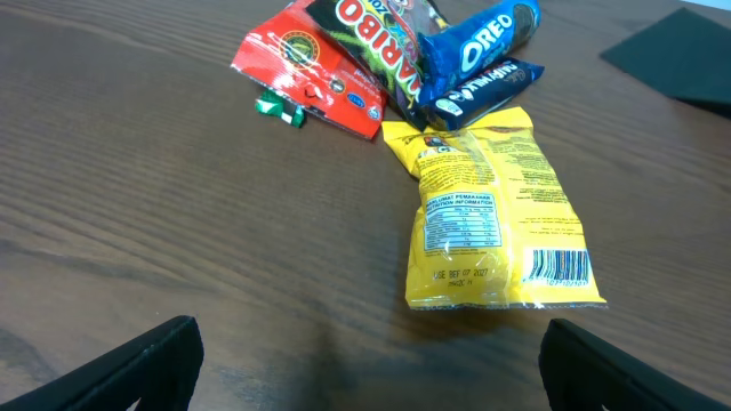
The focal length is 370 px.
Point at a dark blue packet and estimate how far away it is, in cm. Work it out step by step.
Position in the image: (478, 97)
Edge pixels: (476, 77), (494, 108)
Size in pixels = √((494 − 476)² + (108 − 77)²) = 36 px
True size ≈ 2.9 cm
Depth = focal length × true size / size in pixels = 370 × 2.9 / 36 = 29.8 cm
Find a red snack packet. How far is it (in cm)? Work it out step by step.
Position in the image: (288, 57)
Edge pixels: (259, 26), (385, 98)
Size in pixels = √((385 − 259)² + (98 − 26)²) = 145 px
True size ≈ 10.3 cm
Depth = focal length × true size / size in pixels = 370 × 10.3 / 145 = 26.3 cm
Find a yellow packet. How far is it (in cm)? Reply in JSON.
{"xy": [498, 256], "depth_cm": 19.2}
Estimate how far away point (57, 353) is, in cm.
18.0
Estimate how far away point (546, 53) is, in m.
0.375
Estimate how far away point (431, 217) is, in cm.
20.4
